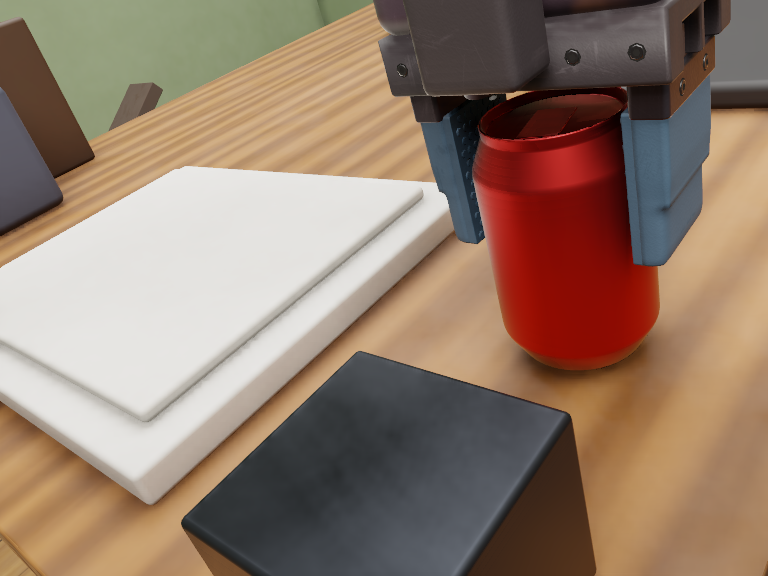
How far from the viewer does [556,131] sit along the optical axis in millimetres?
209

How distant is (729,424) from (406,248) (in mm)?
177

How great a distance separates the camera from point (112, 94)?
73.80 inches

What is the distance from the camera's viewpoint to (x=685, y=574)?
179 millimetres

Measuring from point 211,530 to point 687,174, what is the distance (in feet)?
0.559

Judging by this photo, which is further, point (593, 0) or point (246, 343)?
point (246, 343)

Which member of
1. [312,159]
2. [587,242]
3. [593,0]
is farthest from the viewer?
[312,159]

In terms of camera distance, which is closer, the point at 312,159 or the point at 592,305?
the point at 592,305

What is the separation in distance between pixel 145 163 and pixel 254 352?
0.462 m

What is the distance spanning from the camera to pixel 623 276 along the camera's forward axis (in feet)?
0.732

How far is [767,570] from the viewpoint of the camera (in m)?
0.112

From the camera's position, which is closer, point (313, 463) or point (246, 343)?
point (313, 463)

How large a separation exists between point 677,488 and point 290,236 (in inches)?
9.36

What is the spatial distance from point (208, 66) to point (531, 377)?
6.769 feet

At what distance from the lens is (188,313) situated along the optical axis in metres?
0.326

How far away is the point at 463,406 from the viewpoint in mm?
166

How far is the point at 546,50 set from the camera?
18.2 cm

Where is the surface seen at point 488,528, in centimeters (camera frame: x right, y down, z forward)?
(2.1, 4.9, 13.5)

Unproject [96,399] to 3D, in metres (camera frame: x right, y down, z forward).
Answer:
(-0.129, 0.050, 0.298)

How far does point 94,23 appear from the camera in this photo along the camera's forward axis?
1807 millimetres

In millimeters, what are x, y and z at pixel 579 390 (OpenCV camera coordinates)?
(73, 38, 247)

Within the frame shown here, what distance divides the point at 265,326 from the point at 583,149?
16.9cm

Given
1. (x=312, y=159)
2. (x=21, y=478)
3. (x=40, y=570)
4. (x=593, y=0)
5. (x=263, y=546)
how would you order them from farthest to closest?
(x=312, y=159) > (x=21, y=478) > (x=40, y=570) > (x=593, y=0) > (x=263, y=546)
